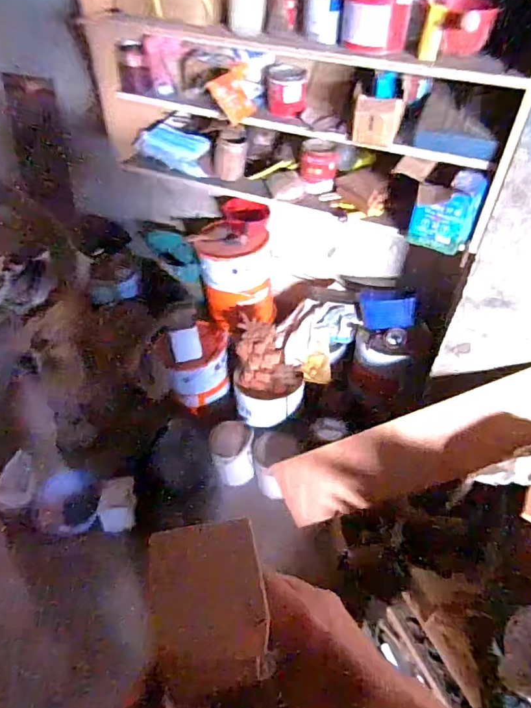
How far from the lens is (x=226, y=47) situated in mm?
1299

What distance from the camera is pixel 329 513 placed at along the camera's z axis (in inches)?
63.52

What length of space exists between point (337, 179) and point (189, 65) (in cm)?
53.3

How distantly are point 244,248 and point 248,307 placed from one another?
0.24m

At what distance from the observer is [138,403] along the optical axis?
1804 mm

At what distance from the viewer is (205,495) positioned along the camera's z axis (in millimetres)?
1762

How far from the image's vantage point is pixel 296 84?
1.26 meters

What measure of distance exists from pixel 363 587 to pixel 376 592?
4.2 centimetres

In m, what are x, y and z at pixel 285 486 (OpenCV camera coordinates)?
(0.071, 0.473, 1.684)

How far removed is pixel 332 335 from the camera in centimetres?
190.6

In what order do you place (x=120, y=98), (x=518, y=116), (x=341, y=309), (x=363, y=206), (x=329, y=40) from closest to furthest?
1. (x=518, y=116)
2. (x=329, y=40)
3. (x=363, y=206)
4. (x=120, y=98)
5. (x=341, y=309)

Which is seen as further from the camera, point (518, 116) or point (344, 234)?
point (344, 234)

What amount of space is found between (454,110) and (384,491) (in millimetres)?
1115

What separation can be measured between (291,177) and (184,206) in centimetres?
78.6

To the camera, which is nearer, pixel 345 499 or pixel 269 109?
pixel 269 109

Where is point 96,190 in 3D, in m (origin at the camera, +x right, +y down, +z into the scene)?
(-0.745, -0.719, 2.096)

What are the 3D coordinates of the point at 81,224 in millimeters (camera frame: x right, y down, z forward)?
(-784, -551, 2026)

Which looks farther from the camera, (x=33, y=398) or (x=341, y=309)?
(x=341, y=309)

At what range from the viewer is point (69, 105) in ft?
6.65

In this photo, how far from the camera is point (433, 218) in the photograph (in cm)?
115.9

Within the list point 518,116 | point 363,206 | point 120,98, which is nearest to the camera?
point 518,116

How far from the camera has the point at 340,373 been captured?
1964 millimetres

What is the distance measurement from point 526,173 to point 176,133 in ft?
3.41
